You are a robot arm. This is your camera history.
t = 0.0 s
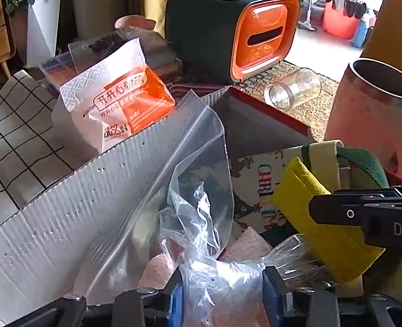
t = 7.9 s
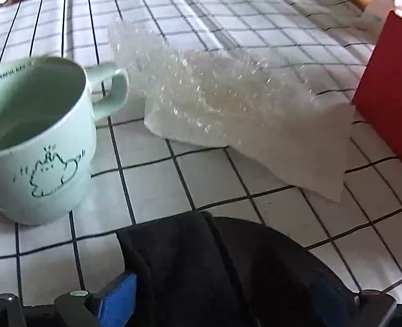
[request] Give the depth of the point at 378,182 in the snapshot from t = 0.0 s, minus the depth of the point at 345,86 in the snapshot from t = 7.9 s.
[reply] -0.097 metres
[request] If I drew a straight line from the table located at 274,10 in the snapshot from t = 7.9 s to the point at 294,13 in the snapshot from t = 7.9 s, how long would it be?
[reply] 0.033 metres
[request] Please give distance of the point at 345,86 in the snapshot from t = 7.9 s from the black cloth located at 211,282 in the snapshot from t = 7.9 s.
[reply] 0.250 metres
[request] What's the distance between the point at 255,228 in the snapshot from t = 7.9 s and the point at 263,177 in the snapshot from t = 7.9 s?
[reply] 0.043 metres
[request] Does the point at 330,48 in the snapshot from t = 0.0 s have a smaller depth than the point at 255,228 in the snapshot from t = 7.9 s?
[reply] No
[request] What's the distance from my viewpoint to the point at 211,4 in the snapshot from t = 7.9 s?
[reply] 0.431 metres
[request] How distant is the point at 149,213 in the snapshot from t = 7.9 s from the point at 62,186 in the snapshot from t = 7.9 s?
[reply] 0.058 metres
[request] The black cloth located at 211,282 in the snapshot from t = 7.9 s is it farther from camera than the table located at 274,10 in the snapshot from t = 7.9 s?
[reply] No
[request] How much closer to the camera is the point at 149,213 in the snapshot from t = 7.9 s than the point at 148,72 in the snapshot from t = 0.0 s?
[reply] 0.184 metres
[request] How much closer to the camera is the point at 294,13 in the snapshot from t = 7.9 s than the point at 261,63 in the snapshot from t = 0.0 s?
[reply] 0.067 metres
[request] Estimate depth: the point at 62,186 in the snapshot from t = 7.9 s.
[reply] 0.162 metres
